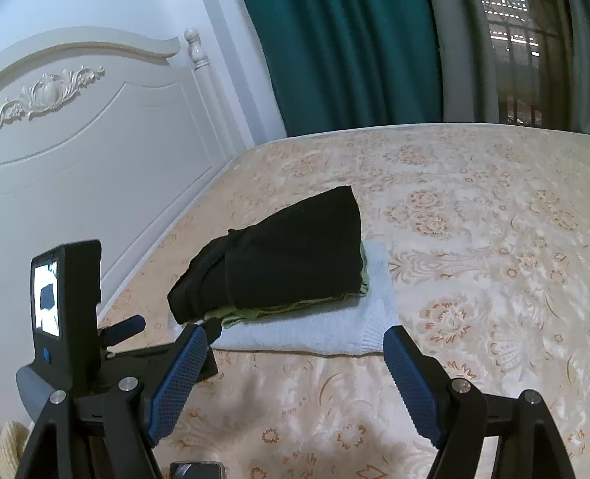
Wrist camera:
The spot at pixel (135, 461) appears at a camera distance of 3.6 cm.
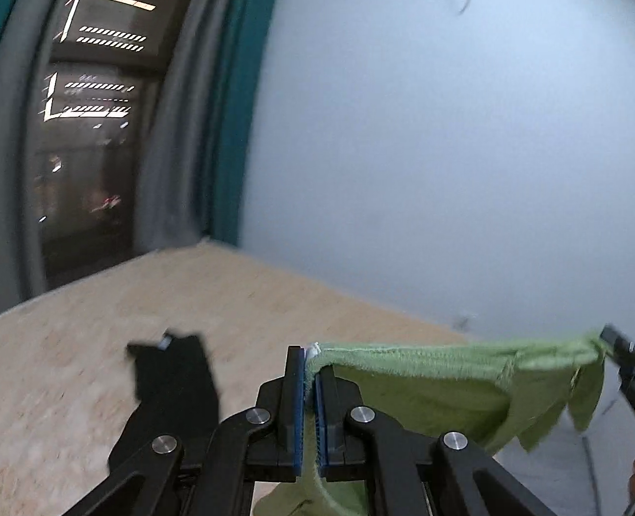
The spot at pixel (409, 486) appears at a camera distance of 5.5 cm.
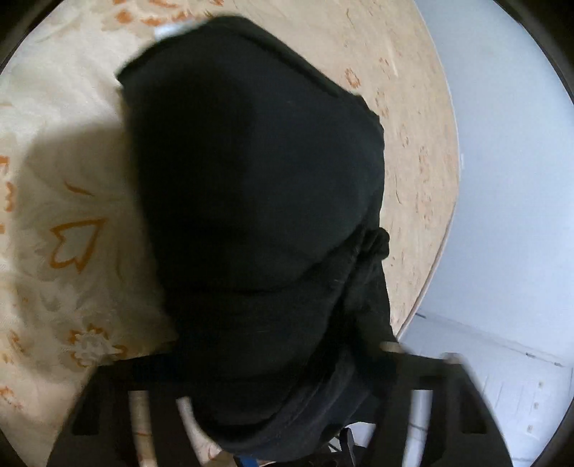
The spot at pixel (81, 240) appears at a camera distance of 8.2 cm.
